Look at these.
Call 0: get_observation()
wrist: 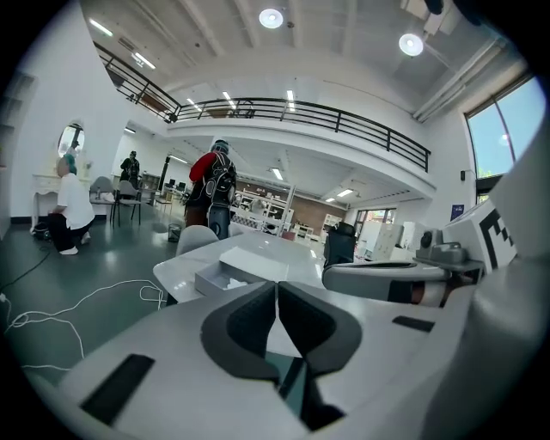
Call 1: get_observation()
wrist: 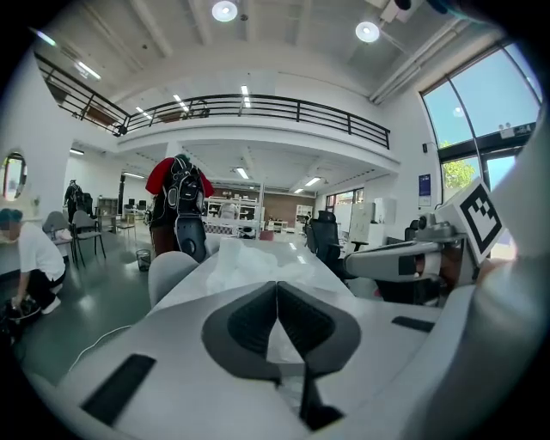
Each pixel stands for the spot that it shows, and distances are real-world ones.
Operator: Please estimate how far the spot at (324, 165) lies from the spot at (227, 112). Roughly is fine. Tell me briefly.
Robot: Close to 3.0 m.
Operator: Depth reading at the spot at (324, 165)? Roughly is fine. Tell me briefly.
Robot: It's roughly 3.7 m from the lens.
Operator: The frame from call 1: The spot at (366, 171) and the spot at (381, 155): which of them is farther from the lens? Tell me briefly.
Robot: The spot at (366, 171), I'd say.
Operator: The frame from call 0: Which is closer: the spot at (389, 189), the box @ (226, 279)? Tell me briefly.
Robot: The box @ (226, 279), it seems.
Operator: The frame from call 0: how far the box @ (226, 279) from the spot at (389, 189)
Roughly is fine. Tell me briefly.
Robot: Just about 4.8 m.
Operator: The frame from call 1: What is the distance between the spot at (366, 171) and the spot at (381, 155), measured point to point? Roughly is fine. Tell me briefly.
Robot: ~1.1 m
